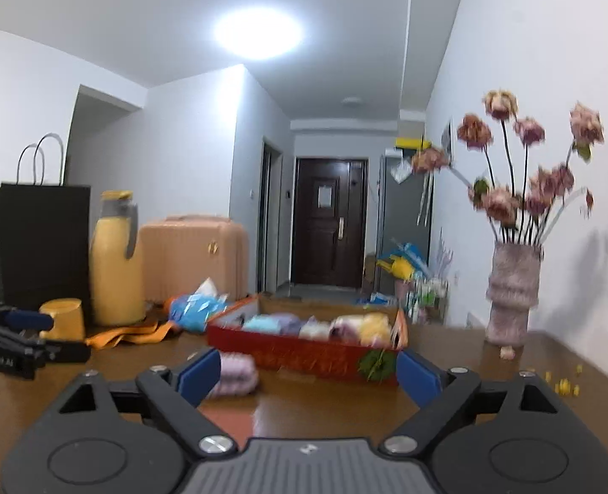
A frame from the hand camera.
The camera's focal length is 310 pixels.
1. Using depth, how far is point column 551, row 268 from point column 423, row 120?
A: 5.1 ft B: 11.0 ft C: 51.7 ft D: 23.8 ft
B
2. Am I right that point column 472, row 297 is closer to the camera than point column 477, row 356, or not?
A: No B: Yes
A
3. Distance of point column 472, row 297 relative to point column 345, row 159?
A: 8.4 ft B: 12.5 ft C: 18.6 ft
B
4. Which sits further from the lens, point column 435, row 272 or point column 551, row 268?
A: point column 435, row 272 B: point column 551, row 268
A
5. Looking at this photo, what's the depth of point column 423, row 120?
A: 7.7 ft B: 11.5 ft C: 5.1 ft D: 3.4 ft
B
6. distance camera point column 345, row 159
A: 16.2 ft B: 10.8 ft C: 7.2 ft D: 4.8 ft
A
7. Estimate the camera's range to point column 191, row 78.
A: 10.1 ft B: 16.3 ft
A
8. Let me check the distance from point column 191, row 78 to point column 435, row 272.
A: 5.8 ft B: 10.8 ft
B
